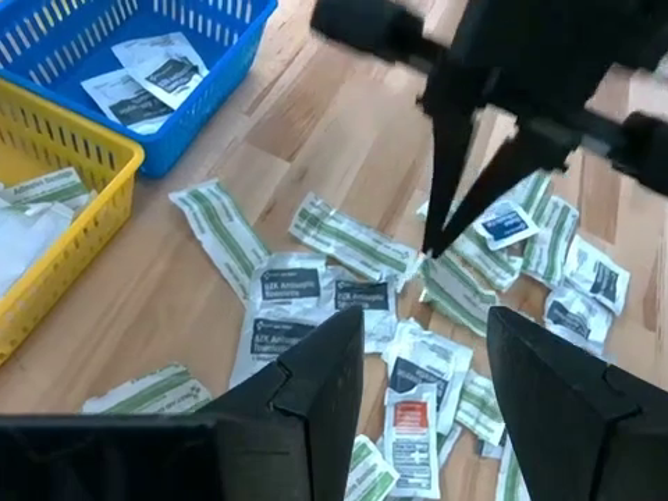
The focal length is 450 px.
<question>In the camera image, if the gripper moves a little to the left, is it moving away from or toward the strip?
a: away from
b: toward</question>
<answer>b</answer>
<question>To find the yellow bin located at (11, 138) in a copy of this photo flipped top-to-bottom, should you look on the right or left?
a: right
b: left</question>
<answer>b</answer>
<question>With the camera's rightward direction counted as positive, is the sideways correction the gripper needs to line up with the strip negative or positive?
a: positive
b: negative</question>
<answer>b</answer>
<question>Which direction, right or left, would you tug the blue bin located at (39, 42) to get it nearer the middle of the image?
a: left
b: right</question>
<answer>b</answer>
